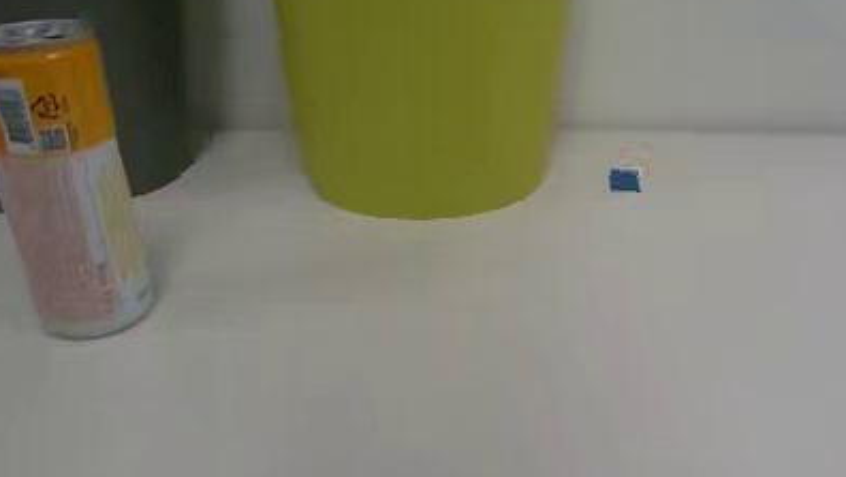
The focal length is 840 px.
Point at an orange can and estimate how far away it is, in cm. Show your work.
Position in the image: (43, 114)
Edge pixels: (23, 22), (94, 335)
Apparent size = √((94 − 23)² + (335 − 22)²) = 321 px
Real size ≈ 13.7 cm
Distance from the camera = focal length × real size ÷ apparent size = 840 × 13.7 ÷ 321 = 35.9 cm
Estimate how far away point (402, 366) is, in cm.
36.5
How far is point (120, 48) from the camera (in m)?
0.494
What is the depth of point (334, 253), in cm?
46.5
